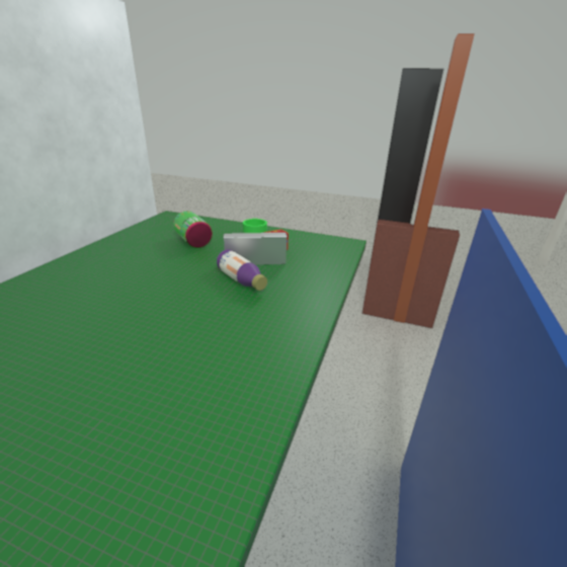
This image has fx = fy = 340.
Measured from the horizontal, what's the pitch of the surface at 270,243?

90°

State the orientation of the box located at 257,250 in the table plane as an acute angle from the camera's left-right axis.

7°

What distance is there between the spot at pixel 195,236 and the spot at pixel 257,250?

0.188m

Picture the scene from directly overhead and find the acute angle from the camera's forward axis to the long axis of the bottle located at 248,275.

40°

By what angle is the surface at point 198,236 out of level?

90°

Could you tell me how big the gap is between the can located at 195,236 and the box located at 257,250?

0.106m

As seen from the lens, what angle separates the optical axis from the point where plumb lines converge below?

61°

